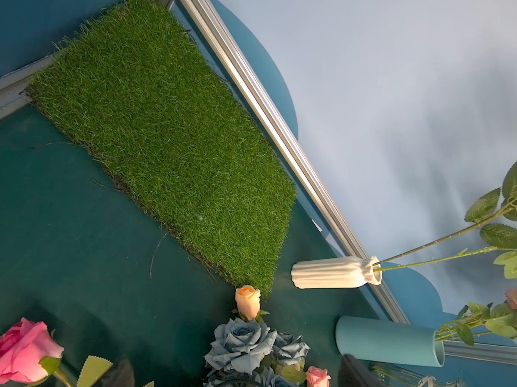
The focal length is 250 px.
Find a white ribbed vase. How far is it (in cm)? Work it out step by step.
Position in the image: (347, 272)
Opposite edges: (336, 258), (336, 287)
Apparent span = 287 − 258 = 29 px
Real span ≈ 5.5 cm
Distance from the camera = focal length × real span ÷ apparent span = 250 × 5.5 ÷ 29 = 47.4 cm
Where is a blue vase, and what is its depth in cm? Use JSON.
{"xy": [374, 340], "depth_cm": 57.0}
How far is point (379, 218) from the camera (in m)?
0.606
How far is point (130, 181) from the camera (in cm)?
35.4
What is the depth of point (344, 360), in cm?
9.2
